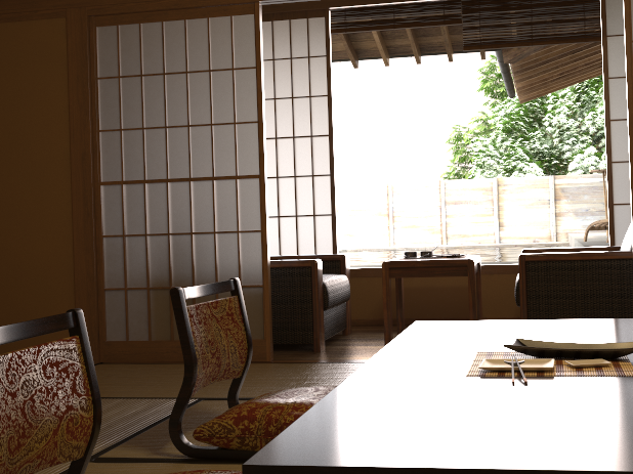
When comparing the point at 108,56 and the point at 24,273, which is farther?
the point at 108,56

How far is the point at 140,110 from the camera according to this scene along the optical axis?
8.96 m

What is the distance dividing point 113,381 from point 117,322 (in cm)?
444

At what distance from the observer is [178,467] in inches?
112

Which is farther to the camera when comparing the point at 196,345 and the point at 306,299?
the point at 306,299

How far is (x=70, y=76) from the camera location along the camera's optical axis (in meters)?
5.14

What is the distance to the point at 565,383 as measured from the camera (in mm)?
2027

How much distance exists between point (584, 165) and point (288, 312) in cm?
1175

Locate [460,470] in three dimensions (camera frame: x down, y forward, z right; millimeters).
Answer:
(355, 1380, 219)

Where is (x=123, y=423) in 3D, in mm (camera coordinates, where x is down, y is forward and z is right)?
(709, 3530, -732)

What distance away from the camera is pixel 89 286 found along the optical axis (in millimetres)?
5135

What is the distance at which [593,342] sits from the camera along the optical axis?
2646 millimetres

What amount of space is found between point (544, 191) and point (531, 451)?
432 inches

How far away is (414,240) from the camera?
12.5 meters

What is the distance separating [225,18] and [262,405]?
20.8 feet

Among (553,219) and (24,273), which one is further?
(553,219)

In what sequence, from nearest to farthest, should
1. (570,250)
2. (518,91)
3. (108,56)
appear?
(570,250) → (108,56) → (518,91)

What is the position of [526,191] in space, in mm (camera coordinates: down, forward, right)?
(-608, 12109, 2843)

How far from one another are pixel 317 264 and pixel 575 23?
8.55 ft

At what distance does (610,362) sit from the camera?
220 centimetres

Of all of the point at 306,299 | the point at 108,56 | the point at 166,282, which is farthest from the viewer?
the point at 108,56

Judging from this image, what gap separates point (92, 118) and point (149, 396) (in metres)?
1.82

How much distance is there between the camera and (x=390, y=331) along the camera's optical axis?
5.29 meters
